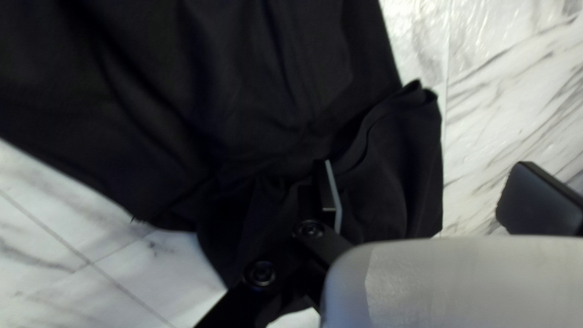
the surface at (397,229) distance from the surface at (71,243) (metres) = 0.242
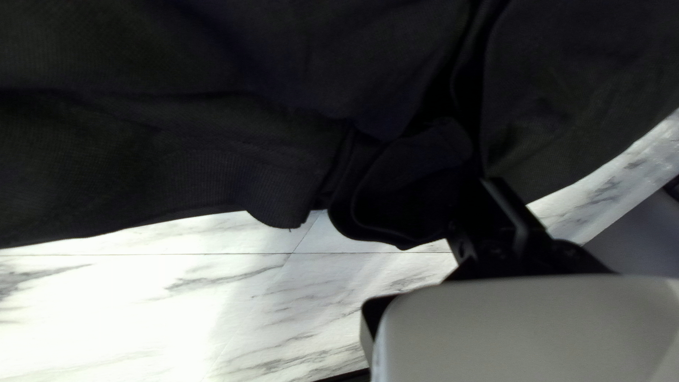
the surface at (587,225) distance from the surface at (494,239) (metres) = 0.431
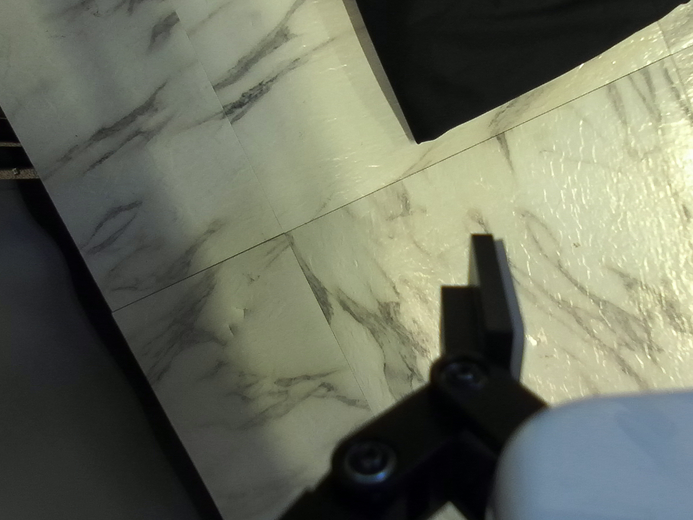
the surface at (188,161) distance from the surface at (583,137) (metres) = 0.292
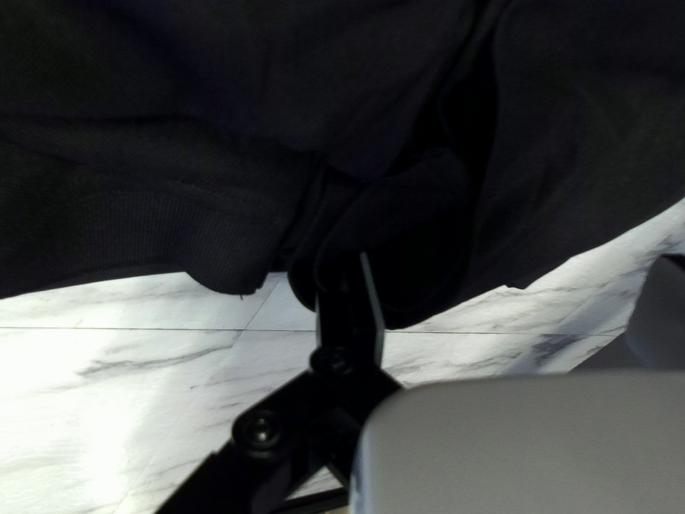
the surface at (637,380) distance from the surface at (461,467) (metres) = 0.033
